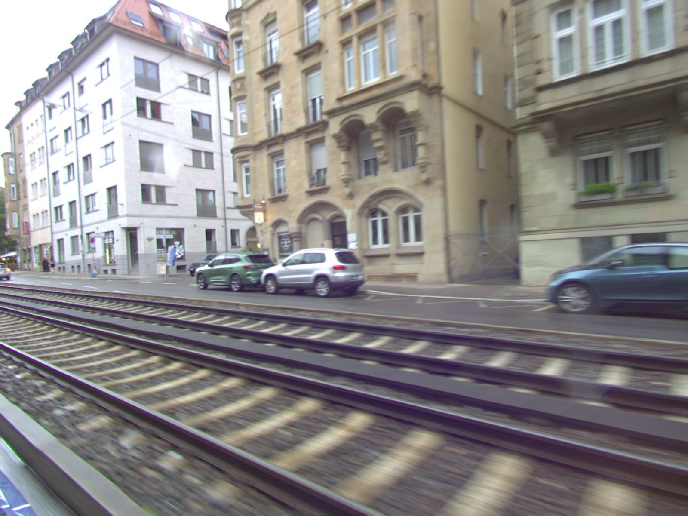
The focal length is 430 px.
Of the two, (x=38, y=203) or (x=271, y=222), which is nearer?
(x=271, y=222)

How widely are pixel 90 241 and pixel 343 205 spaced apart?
101ft

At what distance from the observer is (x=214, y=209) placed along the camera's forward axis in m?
40.6

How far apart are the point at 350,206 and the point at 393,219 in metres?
2.26

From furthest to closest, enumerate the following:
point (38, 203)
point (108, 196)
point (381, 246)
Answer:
point (38, 203)
point (108, 196)
point (381, 246)

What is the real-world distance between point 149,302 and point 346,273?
6655 millimetres

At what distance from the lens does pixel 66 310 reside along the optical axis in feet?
43.1

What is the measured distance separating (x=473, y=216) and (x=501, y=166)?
479cm

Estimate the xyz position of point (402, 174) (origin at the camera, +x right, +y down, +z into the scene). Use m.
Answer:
(2.44, -3.38, 17.93)

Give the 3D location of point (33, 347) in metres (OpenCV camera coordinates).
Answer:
(-5.81, 1.63, 7.81)

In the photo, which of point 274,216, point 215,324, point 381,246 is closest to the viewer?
point 215,324

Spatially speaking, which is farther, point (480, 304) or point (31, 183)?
point (31, 183)

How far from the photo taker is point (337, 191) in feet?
65.8

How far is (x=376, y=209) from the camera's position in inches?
753

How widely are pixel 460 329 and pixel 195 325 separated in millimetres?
5194

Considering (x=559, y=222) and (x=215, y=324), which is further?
(x=559, y=222)

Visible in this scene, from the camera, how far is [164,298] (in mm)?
16117

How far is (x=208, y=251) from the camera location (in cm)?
3990

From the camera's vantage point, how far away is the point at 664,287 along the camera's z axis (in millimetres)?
8946

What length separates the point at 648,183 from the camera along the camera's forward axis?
12.8 metres

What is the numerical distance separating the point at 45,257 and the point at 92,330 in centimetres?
4889

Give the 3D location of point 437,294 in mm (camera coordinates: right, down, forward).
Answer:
(3200, 1222, 14824)

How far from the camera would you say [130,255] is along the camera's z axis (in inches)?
1403
